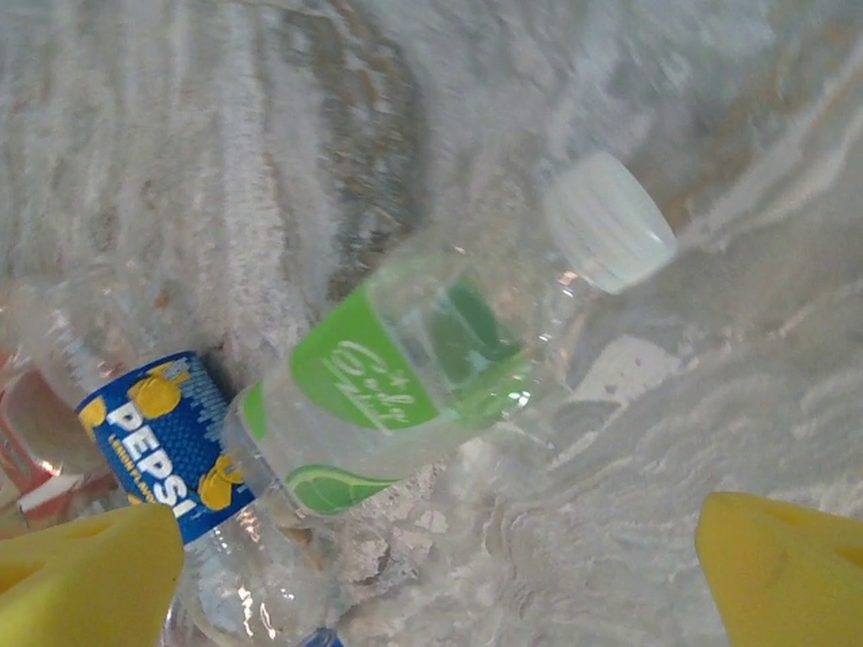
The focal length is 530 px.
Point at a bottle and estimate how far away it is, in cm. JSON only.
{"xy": [451, 343], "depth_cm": 13.5}
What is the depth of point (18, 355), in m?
0.286
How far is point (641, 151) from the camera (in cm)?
14.8
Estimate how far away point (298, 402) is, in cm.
16.1
